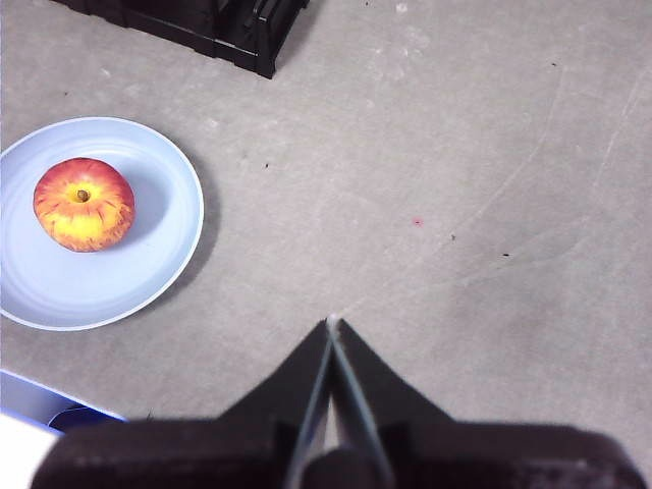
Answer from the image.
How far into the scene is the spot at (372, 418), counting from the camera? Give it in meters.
0.079 m.

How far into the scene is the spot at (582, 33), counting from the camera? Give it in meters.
0.551 m.

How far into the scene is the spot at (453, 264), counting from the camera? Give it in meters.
0.441 m.

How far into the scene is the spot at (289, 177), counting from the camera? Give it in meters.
0.458 m.

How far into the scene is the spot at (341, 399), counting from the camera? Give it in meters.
0.107 m.

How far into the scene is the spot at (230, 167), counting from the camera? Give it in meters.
0.457 m.

